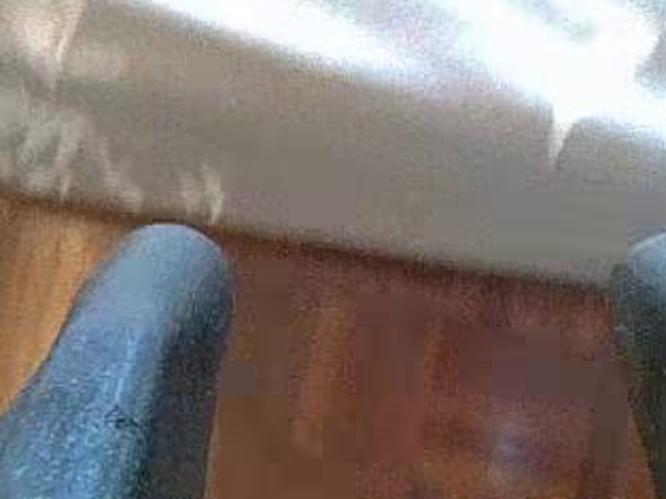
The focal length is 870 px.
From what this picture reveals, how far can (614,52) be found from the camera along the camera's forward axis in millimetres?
249

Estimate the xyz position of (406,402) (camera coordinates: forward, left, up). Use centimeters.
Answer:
(67.0, -5.9, -12.0)

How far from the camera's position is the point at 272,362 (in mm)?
684

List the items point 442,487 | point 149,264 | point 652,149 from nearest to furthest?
point 149,264, point 652,149, point 442,487

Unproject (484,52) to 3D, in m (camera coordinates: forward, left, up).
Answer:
(0.257, -0.047, 0.060)

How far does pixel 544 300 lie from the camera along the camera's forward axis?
662mm

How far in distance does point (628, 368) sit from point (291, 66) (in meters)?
0.190

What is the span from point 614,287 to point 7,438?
72 millimetres

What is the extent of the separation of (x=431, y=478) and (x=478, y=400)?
7.1cm

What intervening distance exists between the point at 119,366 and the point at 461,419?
61.8 centimetres

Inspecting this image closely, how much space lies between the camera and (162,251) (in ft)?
0.306

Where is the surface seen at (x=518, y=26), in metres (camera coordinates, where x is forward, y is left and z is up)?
(0.253, -0.057, 0.067)

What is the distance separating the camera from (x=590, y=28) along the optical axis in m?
0.249

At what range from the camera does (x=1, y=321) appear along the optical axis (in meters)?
0.708

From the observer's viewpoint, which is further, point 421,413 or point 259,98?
point 421,413

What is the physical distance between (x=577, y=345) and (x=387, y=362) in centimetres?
15.0

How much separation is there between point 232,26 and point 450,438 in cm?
46.8

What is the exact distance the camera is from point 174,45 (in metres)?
0.276

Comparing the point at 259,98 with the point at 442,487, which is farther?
the point at 442,487

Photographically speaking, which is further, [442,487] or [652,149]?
[442,487]

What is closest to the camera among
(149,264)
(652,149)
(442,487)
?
(149,264)

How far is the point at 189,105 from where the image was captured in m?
0.287

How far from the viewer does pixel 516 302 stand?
66.5 centimetres
